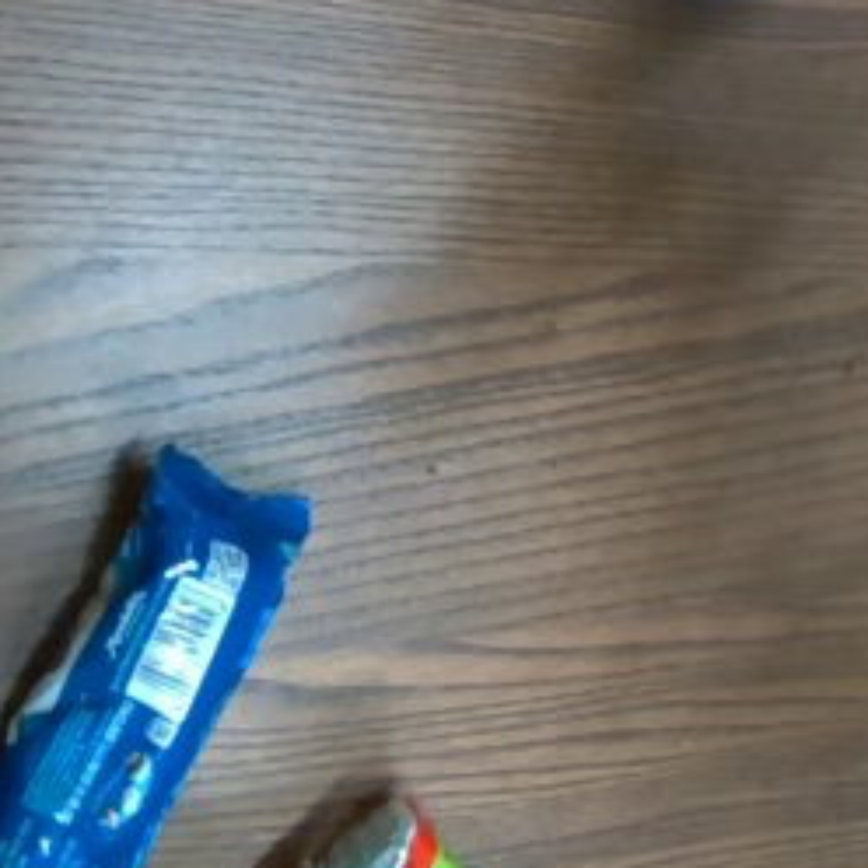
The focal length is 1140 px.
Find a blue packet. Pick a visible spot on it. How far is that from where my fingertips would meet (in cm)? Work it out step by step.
Where the fingertips would meet: at (438, 865), depth ≈ 9.5 cm
Blue packet: at (113, 722), depth ≈ 29.3 cm
Ahead = object depth - fingertip depth = 29.3 - 9.5 = 19.8 cm
Right of the fingertips ≈ -8.6 cm
Down from the fingertips ≈ 3.3 cm
Straight-line distance = √(ahead² + right² + down²) = √(19.8² + (-8.6)² + 3.3²) = 21.8 cm
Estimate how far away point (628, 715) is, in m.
0.398
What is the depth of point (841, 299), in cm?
42.4
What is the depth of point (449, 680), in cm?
37.0
